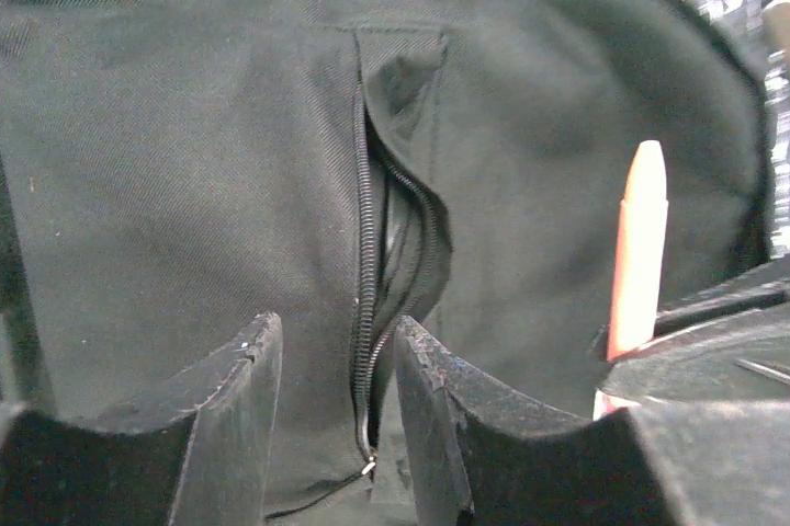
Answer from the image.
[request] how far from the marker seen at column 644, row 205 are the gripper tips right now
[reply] I'd put it at 9.4 centimetres.
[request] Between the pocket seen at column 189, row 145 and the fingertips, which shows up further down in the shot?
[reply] In the shot, the fingertips appear further down.
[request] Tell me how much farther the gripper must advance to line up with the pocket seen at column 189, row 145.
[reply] The pocket seen at column 189, row 145 is 9.0 centimetres ahead.
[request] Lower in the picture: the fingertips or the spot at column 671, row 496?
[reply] In the picture, the spot at column 671, row 496 appears lower than the fingertips.
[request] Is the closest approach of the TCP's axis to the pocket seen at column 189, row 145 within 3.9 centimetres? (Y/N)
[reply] N
